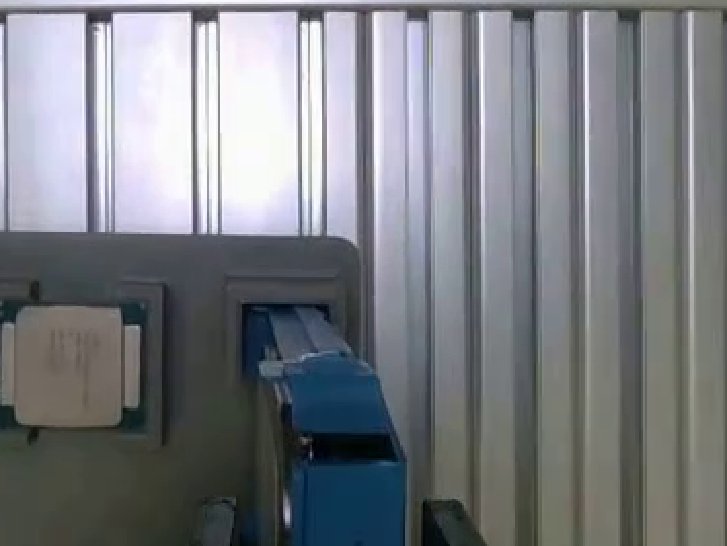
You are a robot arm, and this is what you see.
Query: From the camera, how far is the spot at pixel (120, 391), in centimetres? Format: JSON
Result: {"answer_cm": 27.4}
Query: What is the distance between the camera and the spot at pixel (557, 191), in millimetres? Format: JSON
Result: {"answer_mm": 311}
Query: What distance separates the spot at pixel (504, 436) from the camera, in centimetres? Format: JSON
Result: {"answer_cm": 31.4}
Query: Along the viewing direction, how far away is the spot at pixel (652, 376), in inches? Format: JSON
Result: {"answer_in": 12.6}
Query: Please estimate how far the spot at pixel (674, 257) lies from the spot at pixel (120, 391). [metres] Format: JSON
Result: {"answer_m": 0.210}
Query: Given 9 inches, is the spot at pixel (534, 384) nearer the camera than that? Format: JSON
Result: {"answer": false}
